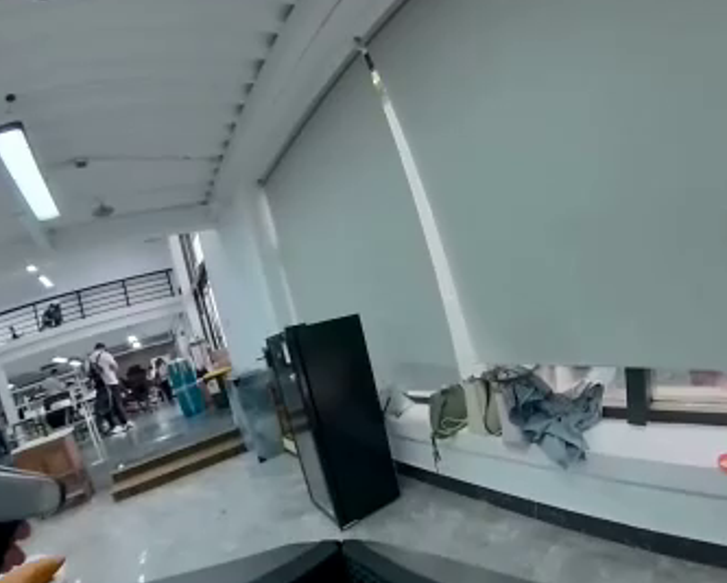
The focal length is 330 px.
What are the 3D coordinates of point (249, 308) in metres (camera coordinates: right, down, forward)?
(-1.311, 0.170, 3.687)

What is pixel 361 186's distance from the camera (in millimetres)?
2136

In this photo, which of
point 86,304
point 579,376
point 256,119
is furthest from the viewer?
point 86,304

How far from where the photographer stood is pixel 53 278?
3.838 m

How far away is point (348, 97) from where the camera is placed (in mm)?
2070

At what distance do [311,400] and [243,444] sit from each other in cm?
227.2

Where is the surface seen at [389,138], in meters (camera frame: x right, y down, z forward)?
(0.151, -0.870, 1.871)

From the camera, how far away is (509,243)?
140.7 centimetres

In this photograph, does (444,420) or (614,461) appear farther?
(444,420)

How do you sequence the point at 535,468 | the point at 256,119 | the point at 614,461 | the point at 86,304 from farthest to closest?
the point at 86,304
the point at 256,119
the point at 535,468
the point at 614,461

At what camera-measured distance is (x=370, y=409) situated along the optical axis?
5.236 ft

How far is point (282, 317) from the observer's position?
3.167 m

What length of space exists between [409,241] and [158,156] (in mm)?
2462

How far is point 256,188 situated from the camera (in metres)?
3.324

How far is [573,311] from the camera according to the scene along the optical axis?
120.4 cm

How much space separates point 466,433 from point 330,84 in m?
2.304

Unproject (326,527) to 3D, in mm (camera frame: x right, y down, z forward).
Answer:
(-188, 1244, 1433)

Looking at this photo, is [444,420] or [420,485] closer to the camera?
[444,420]

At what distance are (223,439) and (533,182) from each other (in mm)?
3618

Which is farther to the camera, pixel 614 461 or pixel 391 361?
pixel 391 361

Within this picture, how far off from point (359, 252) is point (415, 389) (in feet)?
3.269

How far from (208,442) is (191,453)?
23.3 cm

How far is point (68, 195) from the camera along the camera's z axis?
8.169 ft
